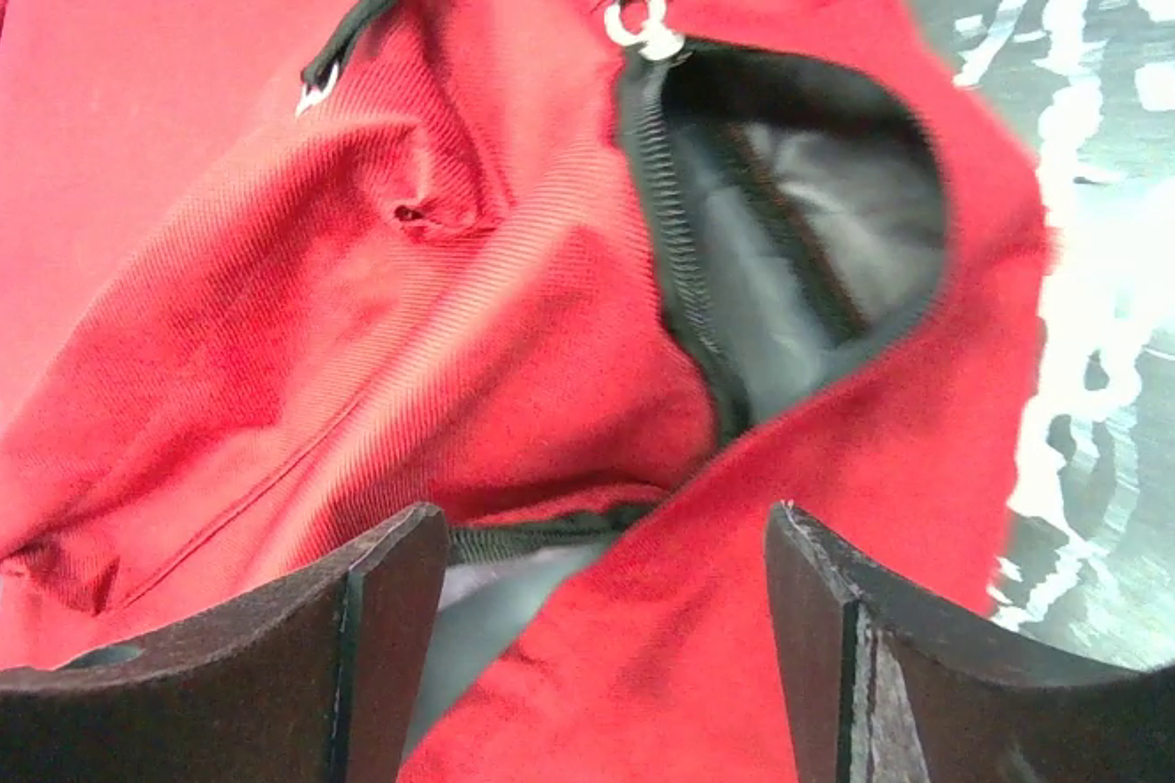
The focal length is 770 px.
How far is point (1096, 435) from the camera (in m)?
0.199
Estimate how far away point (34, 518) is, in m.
0.238
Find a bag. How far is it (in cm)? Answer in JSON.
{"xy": [585, 281], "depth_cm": 16.8}
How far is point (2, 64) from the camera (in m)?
0.281
